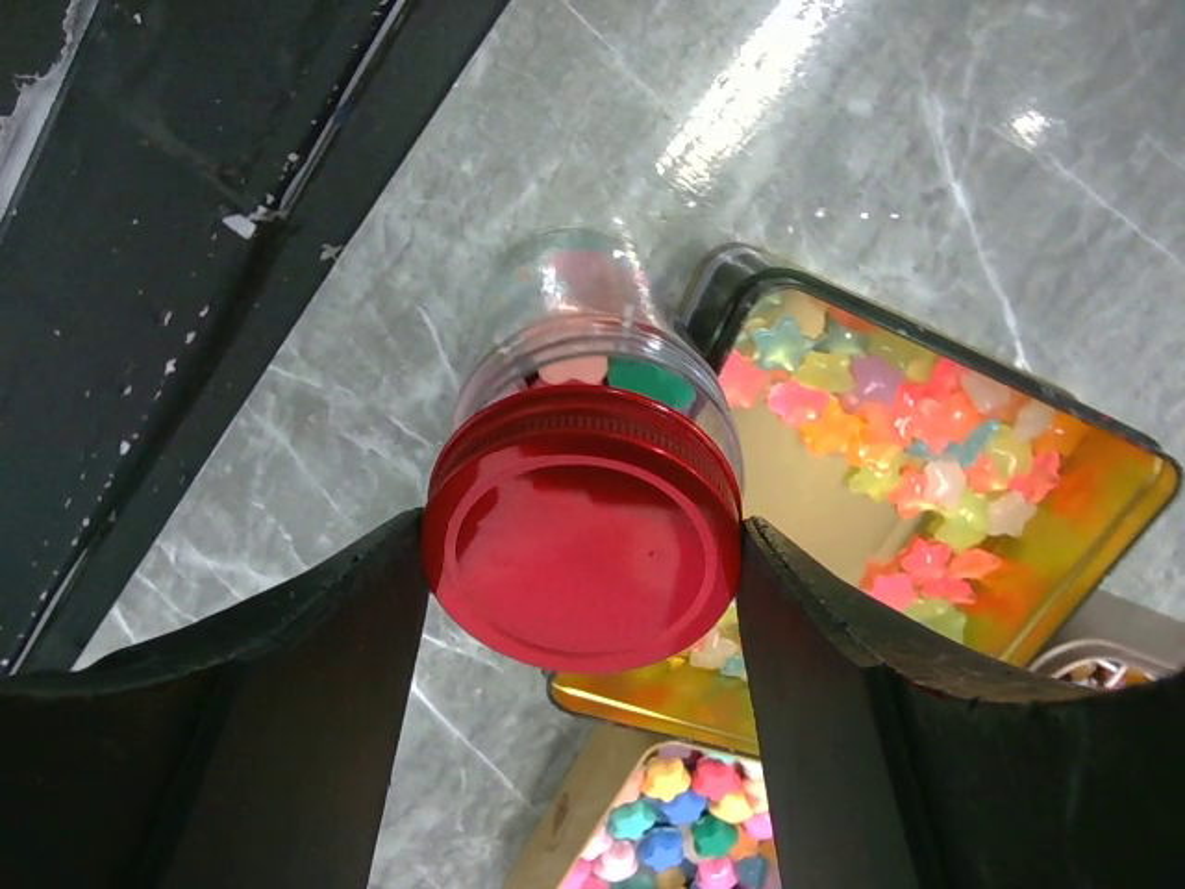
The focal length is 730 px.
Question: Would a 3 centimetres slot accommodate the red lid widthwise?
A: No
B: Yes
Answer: A

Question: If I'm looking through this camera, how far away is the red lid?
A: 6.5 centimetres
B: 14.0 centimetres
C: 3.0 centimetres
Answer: B

